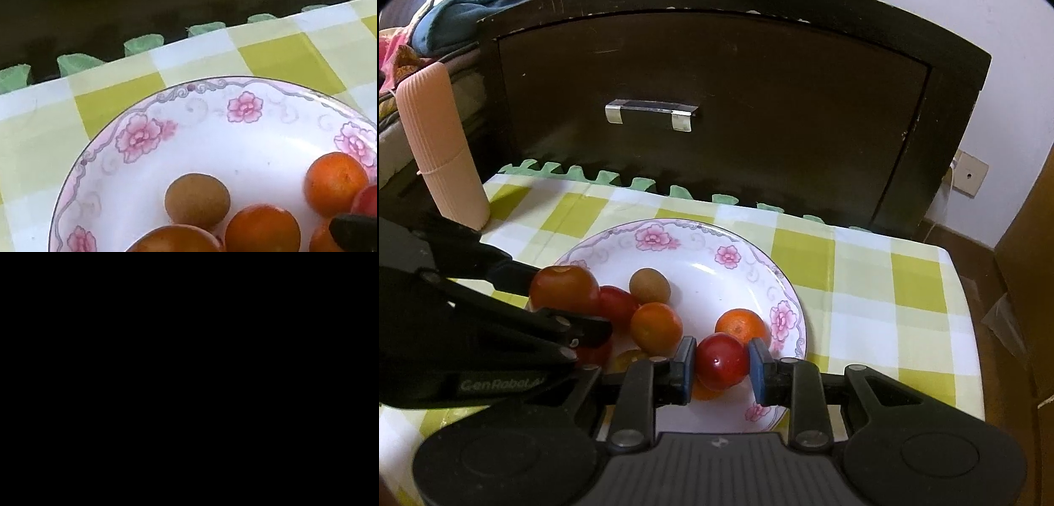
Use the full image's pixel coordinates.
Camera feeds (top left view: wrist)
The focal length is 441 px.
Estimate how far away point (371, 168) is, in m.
0.22
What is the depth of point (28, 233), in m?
0.21
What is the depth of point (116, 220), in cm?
20.6
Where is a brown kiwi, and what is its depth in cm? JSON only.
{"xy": [198, 199], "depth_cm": 19.7}
